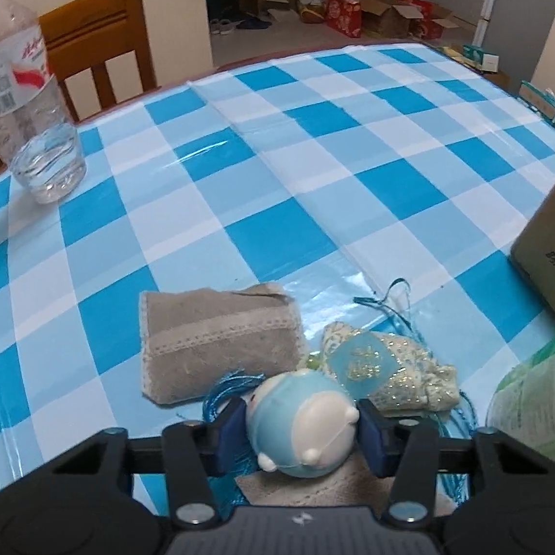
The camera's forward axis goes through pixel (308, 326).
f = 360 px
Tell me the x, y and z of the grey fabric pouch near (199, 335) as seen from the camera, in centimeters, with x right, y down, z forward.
-5.2, 0.7, 17.8
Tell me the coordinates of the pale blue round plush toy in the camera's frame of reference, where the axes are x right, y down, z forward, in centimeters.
0.0, 3.4, 12.7
